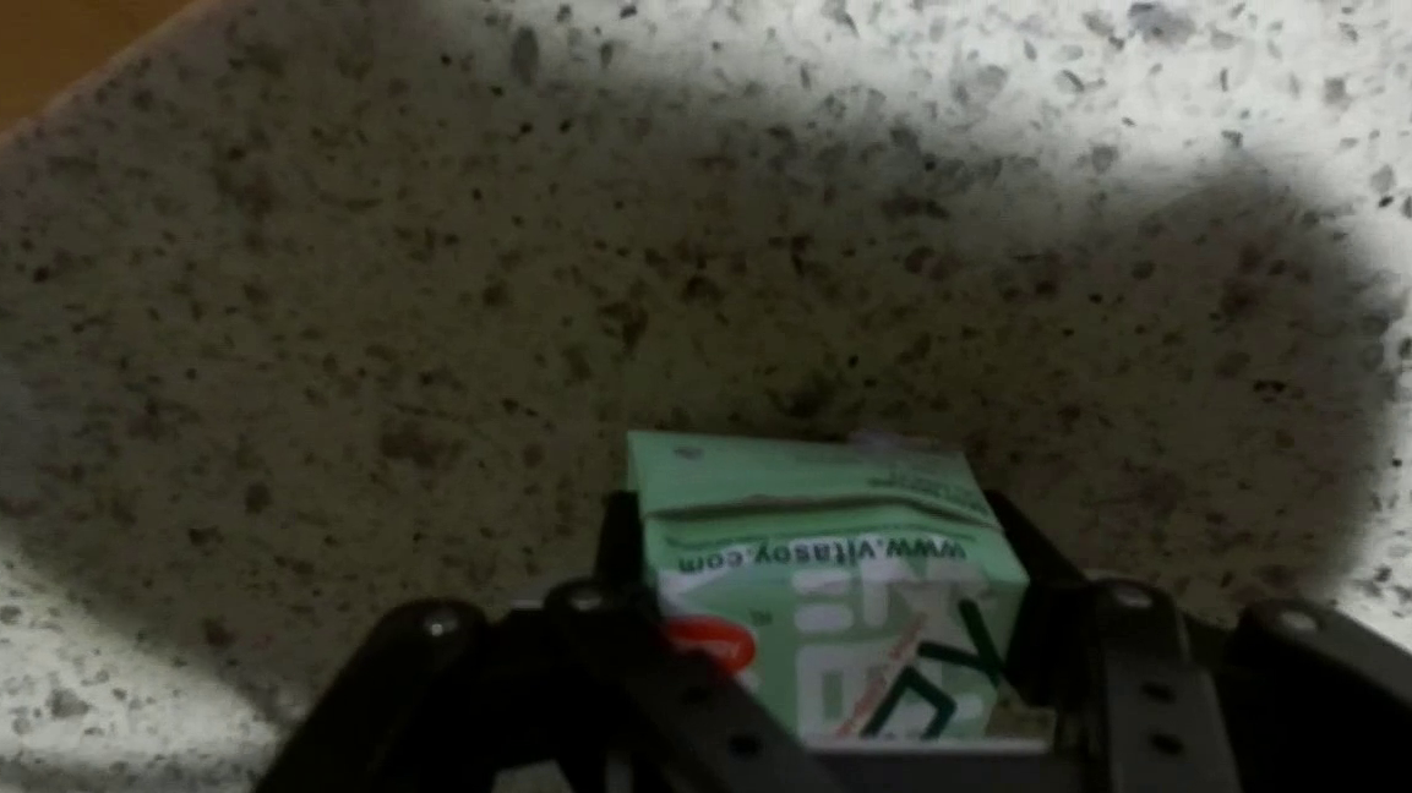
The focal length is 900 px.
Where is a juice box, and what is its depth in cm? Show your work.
Location: (838, 577)
Edge pixels: (649, 583), (1022, 593)
Size in pixels = √((1022 − 649)² + (593 − 583)²) = 373 px
Physical size ≈ 5.7 cm
Distance from the camera = focal length × physical size / size in pixels = 900 × 5.7 / 373 = 13.8 cm
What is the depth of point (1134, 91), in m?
0.144
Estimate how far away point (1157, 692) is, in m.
0.095
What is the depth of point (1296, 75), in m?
0.141
